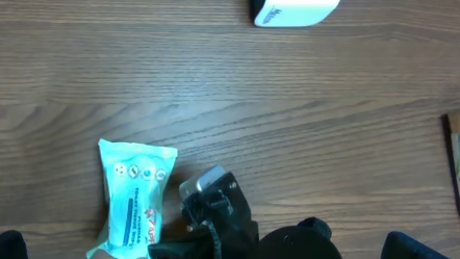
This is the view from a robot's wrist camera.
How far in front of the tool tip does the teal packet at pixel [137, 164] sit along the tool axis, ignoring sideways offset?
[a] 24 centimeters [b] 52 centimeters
a
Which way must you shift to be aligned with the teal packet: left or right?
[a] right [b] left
b
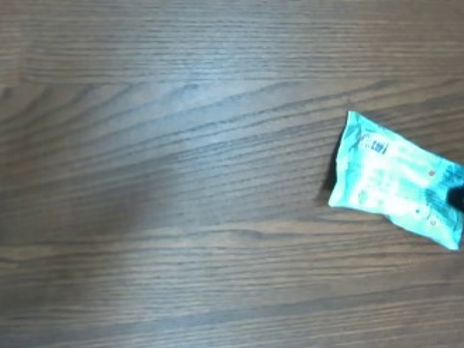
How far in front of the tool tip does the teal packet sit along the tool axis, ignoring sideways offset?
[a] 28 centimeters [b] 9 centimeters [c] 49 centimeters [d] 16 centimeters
a
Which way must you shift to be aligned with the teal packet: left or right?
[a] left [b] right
b
